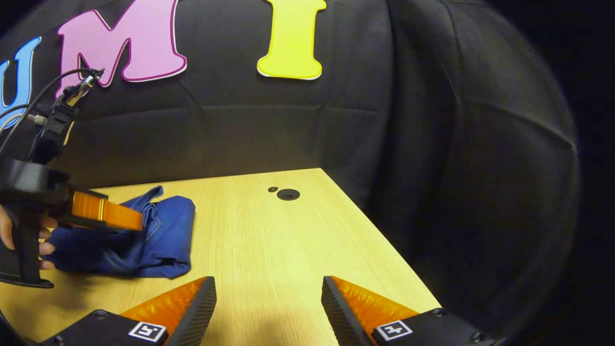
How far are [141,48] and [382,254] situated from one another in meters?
0.681

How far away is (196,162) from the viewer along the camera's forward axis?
51.9 centimetres

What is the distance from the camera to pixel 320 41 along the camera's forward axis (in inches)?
17.52

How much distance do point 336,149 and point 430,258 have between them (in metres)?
0.497

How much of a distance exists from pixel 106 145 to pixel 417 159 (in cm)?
86.0

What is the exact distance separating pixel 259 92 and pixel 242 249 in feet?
1.291

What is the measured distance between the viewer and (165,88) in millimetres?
370

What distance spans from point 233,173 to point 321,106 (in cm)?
32.4

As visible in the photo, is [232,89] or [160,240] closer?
[160,240]

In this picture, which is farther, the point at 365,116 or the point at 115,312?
the point at 365,116

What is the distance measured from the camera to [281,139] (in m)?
0.567

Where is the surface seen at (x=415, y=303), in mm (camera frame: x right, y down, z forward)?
(176, 209, 233)

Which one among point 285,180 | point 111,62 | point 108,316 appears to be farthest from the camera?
point 285,180

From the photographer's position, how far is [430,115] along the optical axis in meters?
0.505

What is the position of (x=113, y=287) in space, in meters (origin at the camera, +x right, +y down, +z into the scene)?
(-0.297, 0.208, 0.183)

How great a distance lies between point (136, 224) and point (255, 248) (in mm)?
199

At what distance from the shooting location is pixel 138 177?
0.467m

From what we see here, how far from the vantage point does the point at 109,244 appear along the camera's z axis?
0.702ft

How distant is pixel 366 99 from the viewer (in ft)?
1.913

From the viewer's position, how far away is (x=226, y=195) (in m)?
0.487

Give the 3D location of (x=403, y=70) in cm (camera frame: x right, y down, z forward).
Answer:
(30.0, -33.9, 52.0)

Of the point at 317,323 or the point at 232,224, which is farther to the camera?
the point at 232,224

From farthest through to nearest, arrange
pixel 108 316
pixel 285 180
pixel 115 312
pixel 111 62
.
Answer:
pixel 285 180 > pixel 111 62 > pixel 115 312 > pixel 108 316
